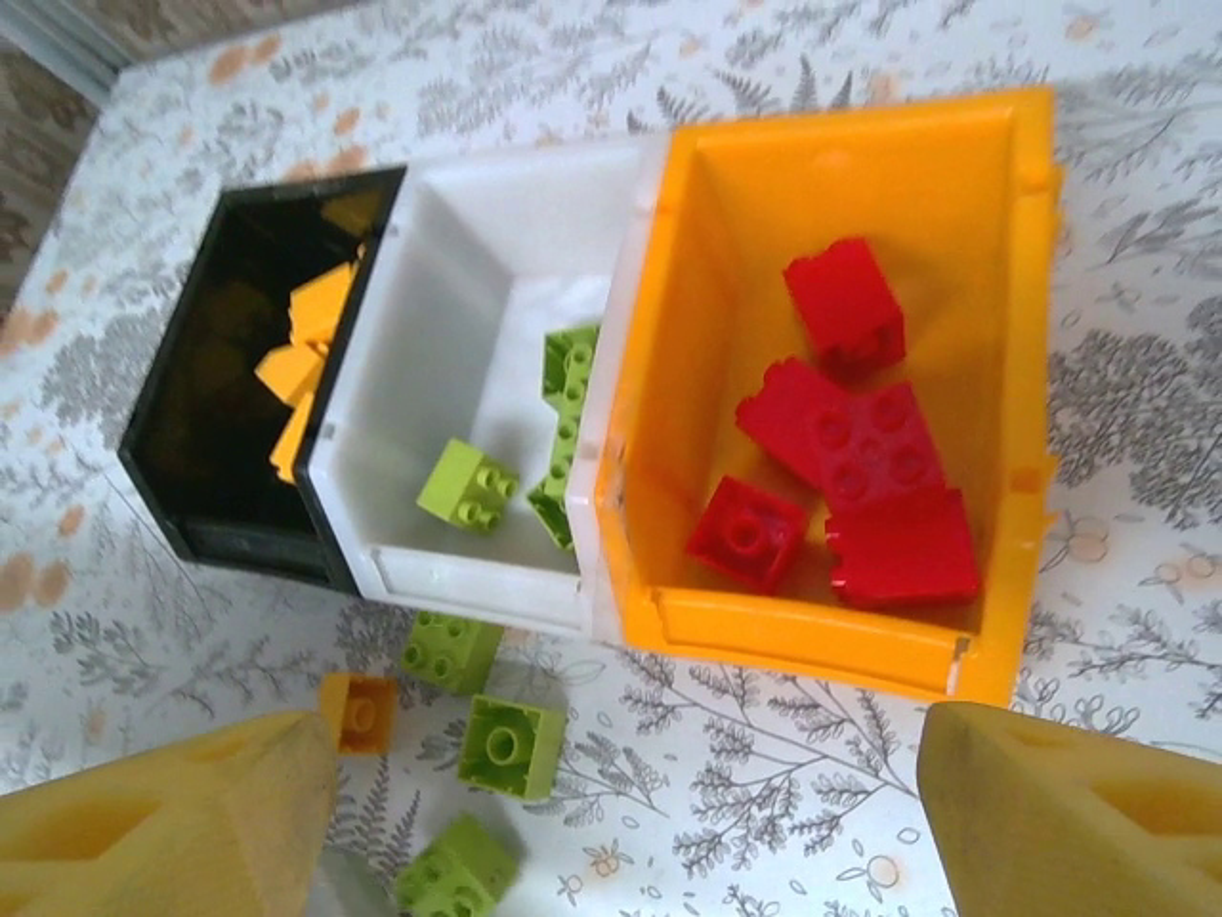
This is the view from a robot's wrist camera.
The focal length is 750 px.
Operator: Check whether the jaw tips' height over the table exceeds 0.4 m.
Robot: no
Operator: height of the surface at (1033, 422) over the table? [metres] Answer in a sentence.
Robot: Its height is 0.077 m.
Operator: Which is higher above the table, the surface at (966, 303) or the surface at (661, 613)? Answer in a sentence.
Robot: The surface at (661, 613) is higher.
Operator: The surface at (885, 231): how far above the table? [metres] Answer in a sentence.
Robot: It's 0.031 m up.
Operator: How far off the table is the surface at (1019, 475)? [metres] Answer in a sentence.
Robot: Its height is 0.077 m.
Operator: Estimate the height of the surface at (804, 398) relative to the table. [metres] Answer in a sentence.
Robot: Its height is 0.037 m.
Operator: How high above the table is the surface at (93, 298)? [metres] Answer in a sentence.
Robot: It's 0.000 m up.
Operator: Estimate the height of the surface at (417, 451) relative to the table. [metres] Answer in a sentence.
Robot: Its height is 0.035 m.
